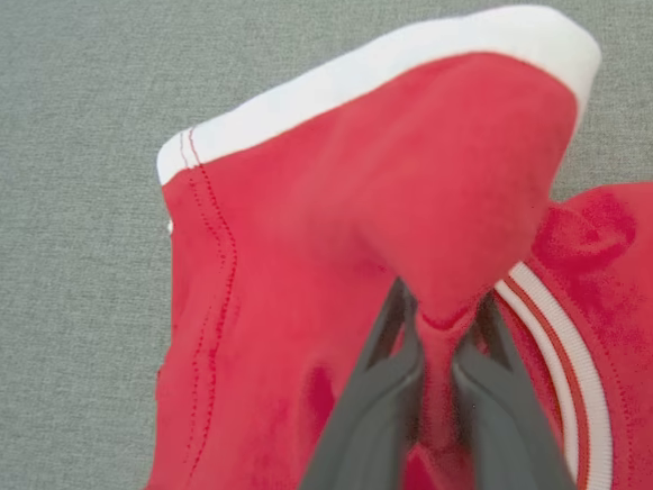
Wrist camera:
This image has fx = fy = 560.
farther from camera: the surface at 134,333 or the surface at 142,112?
surface at 142,112
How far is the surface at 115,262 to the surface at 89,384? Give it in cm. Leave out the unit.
5.2
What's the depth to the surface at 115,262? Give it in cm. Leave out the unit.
26.7
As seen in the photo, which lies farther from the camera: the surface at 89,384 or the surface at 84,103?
surface at 84,103
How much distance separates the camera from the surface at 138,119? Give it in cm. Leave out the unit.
29.4
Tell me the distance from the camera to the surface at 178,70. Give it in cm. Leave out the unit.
30.0
